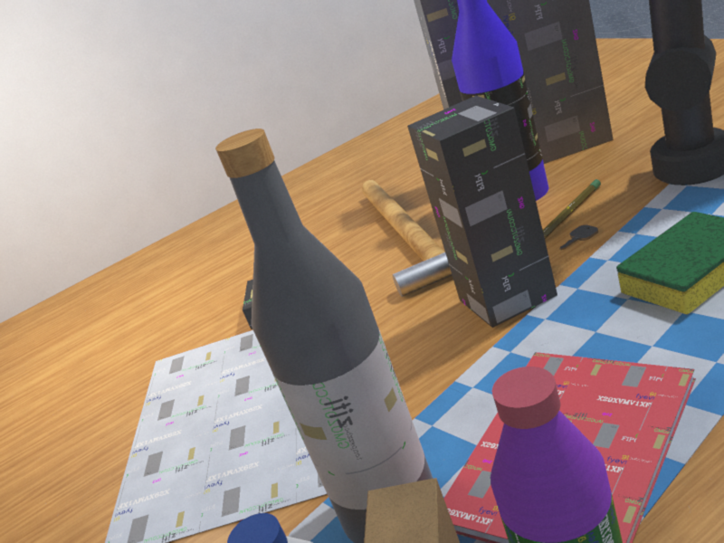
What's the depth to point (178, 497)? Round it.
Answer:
Roughly 0.67 metres.
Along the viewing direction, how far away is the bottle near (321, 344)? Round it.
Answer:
Roughly 0.47 metres.
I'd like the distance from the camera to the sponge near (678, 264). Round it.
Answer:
Roughly 0.69 metres.
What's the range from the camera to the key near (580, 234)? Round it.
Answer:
Roughly 0.84 metres.
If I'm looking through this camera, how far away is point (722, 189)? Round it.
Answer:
Roughly 0.84 metres.
